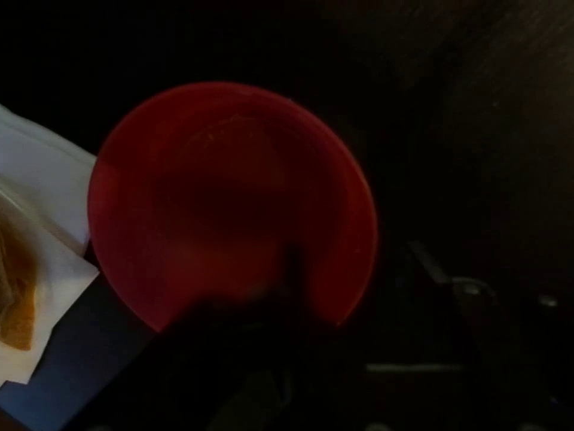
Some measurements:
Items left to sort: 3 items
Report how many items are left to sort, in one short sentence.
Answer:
There are 3 items left to sort.
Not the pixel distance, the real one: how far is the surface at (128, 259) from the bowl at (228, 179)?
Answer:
approximately 59 mm
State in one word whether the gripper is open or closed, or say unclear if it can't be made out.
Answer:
Unclear
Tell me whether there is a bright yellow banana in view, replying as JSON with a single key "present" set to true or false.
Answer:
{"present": false}
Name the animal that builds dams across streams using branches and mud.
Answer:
The beaver
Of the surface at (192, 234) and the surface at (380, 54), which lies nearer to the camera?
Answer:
the surface at (380, 54)
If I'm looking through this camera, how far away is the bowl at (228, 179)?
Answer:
approximately 209 mm
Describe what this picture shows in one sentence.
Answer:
A dimly lit view from above shows a round red bowl on a dark surface, with something brown on white paper at the left edge and dark gripper parts at the bottom.
